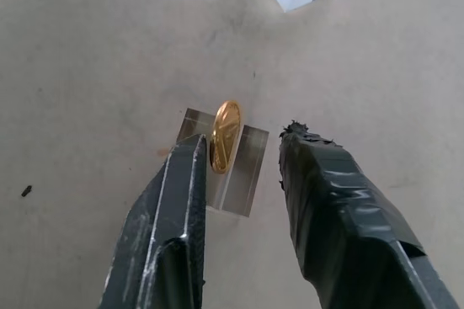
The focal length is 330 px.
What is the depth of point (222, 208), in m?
0.121
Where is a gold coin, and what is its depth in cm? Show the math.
Location: (226, 130)
Endpoints: (215, 171), (233, 101)
Size in the image = √((233 − 215)² + (171 − 101)²) = 72 px
True size ≈ 2.6 cm
Distance = focal length × true size / size in the image = 330 × 2.6 / 72 = 11.9 cm
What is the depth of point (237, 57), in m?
0.153
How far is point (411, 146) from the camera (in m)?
0.147
